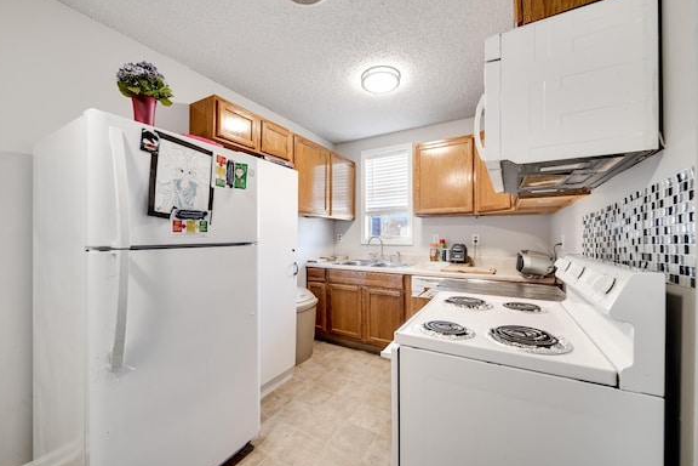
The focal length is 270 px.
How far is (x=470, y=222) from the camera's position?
3089 mm

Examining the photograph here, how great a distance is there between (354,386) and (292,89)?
265 centimetres

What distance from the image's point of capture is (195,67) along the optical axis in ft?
7.06

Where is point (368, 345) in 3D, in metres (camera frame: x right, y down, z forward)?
(0.22, 1.21, 2.92)

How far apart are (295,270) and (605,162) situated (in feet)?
6.87

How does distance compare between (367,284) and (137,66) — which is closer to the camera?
(137,66)

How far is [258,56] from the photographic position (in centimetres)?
201

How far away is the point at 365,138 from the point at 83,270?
328 centimetres

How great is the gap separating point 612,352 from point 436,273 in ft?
5.81

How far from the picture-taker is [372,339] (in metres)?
2.85

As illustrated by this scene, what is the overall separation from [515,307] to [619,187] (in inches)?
25.8

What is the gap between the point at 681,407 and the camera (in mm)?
646

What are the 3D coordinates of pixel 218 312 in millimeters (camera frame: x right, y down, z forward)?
(-672, 410, 1409)

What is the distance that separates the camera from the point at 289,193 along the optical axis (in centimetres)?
236

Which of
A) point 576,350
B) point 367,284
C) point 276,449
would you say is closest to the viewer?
point 576,350

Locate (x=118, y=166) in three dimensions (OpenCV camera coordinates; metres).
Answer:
(-0.86, -0.25, 1.02)

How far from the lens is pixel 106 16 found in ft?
5.47

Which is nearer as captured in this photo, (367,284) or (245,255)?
(245,255)

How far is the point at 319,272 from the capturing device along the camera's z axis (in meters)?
3.20

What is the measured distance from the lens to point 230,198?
1.44m

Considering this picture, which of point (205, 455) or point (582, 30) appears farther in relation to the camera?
point (205, 455)

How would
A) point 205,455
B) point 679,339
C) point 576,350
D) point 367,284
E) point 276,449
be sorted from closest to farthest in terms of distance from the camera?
point 679,339, point 576,350, point 205,455, point 276,449, point 367,284

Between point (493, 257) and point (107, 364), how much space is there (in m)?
3.13
